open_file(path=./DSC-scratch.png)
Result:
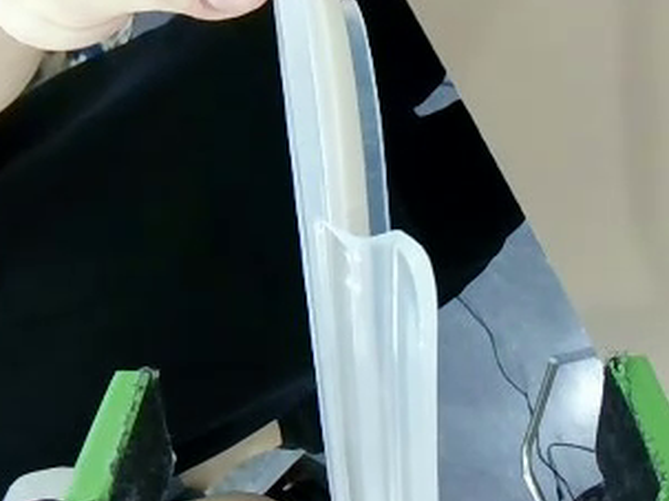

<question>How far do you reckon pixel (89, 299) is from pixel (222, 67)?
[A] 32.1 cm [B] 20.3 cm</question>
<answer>[B]</answer>
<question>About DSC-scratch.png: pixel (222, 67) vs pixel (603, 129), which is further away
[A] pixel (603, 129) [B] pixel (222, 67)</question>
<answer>[B]</answer>
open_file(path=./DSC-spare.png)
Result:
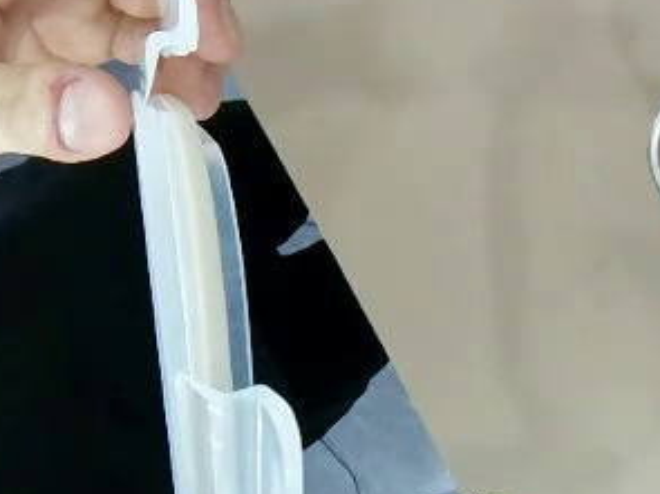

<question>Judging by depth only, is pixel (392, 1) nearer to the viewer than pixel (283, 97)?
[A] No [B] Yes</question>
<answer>[B]</answer>
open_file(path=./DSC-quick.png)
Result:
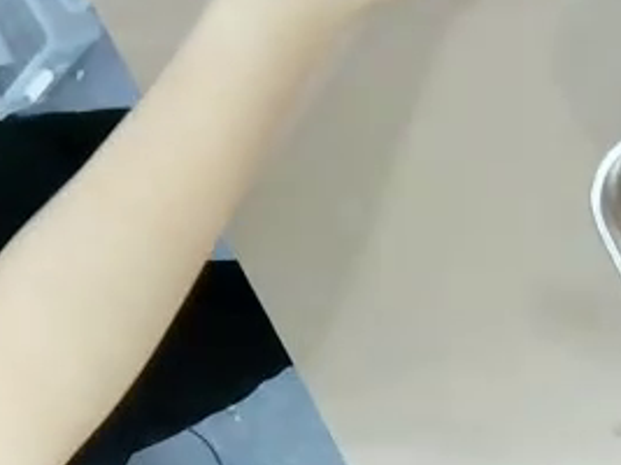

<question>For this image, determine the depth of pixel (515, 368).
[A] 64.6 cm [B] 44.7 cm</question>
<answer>[B]</answer>
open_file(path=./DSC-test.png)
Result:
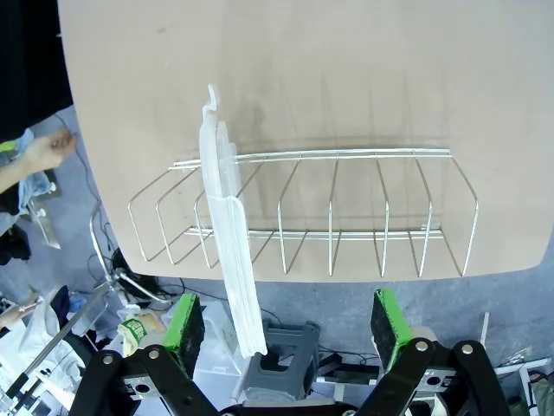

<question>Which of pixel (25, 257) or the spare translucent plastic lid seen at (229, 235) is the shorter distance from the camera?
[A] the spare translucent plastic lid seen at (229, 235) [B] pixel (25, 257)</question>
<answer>[A]</answer>
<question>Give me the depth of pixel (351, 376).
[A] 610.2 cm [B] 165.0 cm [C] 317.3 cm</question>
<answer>[B]</answer>
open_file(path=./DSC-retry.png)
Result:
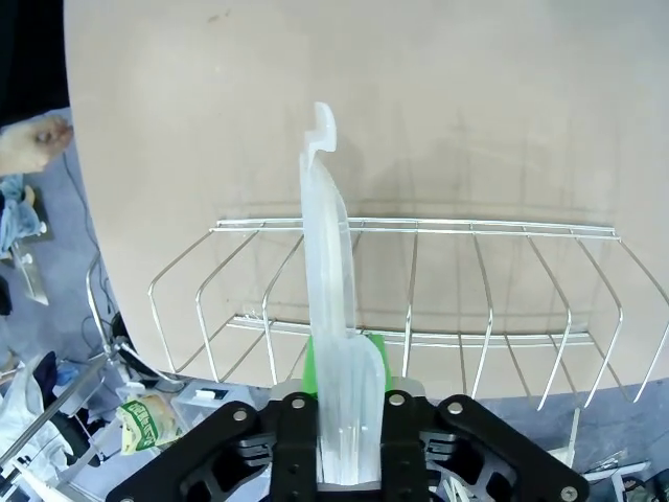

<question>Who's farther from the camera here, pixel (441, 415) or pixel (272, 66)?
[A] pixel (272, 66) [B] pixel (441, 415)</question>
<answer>[A]</answer>
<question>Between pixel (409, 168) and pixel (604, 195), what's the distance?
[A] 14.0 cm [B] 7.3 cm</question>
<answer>[A]</answer>
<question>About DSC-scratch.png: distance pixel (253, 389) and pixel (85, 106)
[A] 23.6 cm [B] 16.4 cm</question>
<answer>[A]</answer>
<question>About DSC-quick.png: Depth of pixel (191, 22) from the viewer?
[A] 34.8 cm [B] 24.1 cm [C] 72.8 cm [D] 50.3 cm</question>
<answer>[D]</answer>
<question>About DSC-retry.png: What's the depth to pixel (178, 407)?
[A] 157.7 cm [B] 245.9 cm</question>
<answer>[A]</answer>
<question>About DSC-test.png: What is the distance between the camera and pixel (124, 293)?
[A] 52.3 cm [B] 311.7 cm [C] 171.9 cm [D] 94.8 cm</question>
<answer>[C]</answer>
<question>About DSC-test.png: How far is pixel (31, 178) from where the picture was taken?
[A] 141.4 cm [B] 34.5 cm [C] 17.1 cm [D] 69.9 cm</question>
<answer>[A]</answer>
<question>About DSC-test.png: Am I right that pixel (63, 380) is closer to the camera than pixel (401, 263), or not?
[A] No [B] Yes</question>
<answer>[A]</answer>
